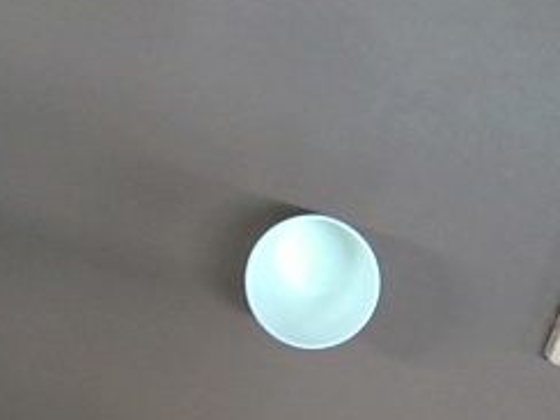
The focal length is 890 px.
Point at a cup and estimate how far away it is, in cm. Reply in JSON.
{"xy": [310, 271], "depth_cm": 57.8}
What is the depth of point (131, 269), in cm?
58.2
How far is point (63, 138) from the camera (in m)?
0.564
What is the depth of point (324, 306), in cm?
57.6
